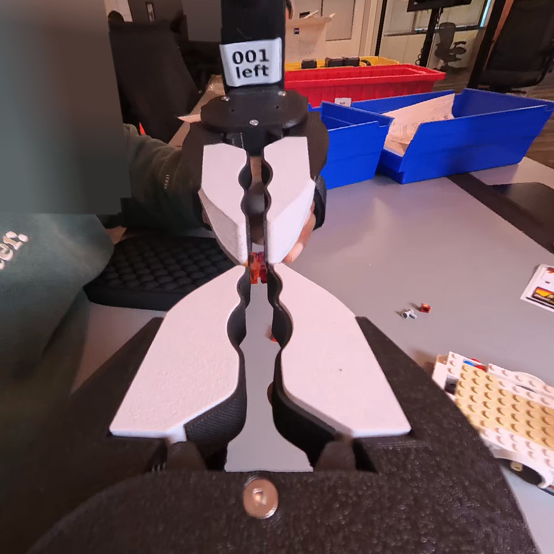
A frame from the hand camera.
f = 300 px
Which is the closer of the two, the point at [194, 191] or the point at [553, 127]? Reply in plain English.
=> The point at [194, 191] is closest.
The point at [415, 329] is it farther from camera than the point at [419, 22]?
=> No
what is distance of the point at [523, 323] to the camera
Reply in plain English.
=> Depth: 0.295 metres.
